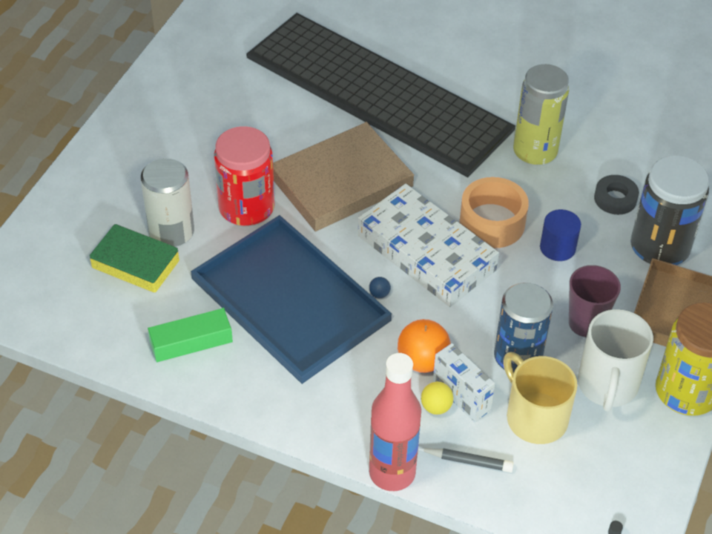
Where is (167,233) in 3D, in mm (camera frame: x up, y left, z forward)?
(48, 266, 1973)

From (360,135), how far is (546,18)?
44.0cm

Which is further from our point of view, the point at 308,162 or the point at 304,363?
the point at 308,162

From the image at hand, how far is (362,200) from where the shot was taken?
80.17 inches

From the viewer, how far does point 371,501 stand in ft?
8.523

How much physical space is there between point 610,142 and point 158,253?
71.9cm

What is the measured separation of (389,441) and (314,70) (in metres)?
0.770

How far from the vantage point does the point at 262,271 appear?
1.972 meters

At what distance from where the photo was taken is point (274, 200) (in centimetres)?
206.3

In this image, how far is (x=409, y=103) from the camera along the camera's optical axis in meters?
2.176

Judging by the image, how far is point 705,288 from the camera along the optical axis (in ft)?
6.444

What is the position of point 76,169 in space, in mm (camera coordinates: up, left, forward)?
(147, 420, 2098)

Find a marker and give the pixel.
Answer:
[471, 459]

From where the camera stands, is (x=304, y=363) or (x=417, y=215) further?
(x=417, y=215)

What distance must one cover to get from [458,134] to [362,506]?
2.644 feet

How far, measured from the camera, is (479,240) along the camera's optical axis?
196.5 centimetres

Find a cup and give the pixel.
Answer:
[590,296]

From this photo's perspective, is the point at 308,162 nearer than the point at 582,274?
No

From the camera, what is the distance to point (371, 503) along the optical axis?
2.596 m
